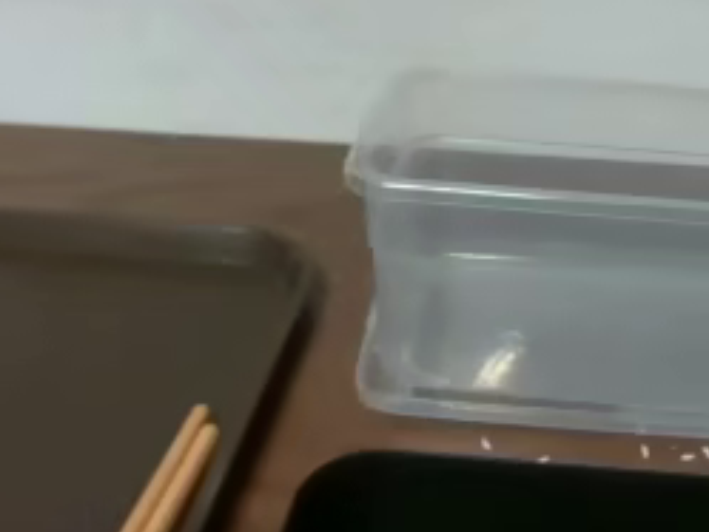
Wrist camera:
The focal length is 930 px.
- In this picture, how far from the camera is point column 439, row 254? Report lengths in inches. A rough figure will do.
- 14 in.
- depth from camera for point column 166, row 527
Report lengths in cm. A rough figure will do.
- Roughly 33 cm from the viewpoint.
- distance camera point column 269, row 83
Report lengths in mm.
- Around 628 mm.
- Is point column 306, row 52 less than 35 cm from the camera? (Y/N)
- N
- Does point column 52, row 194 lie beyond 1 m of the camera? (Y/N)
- N
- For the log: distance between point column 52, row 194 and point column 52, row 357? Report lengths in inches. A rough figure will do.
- It comes to 7 in.
